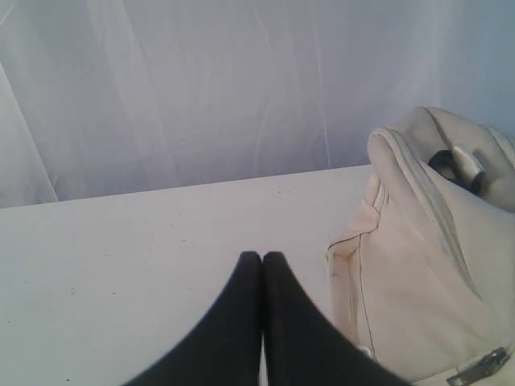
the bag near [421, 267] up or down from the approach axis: Down.
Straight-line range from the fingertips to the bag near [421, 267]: 0.266m.
